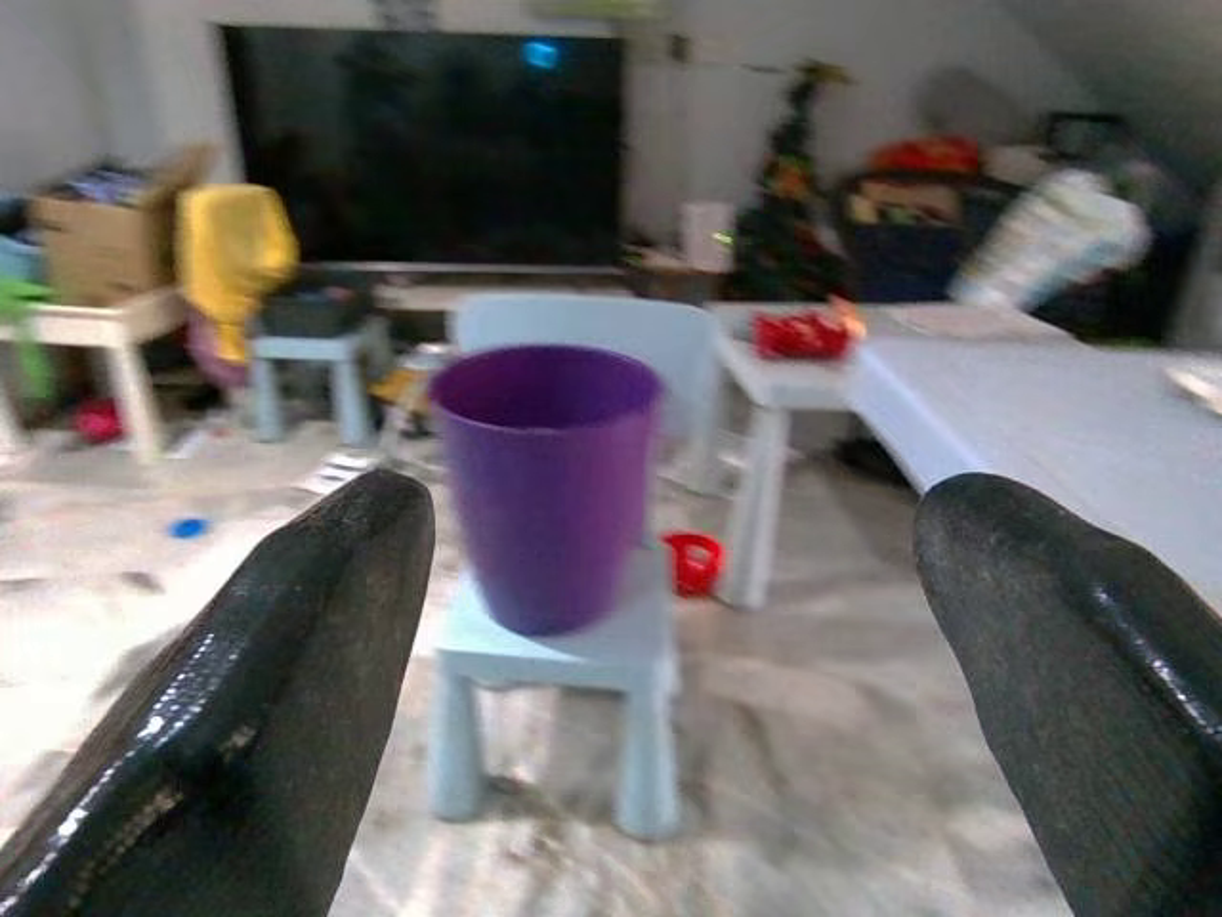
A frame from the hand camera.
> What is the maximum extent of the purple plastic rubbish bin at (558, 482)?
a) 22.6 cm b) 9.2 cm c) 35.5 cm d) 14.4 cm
c) 35.5 cm
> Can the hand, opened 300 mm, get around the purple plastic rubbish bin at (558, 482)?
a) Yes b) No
a) Yes
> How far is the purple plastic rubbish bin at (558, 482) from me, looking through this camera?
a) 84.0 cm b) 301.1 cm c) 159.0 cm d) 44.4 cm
a) 84.0 cm
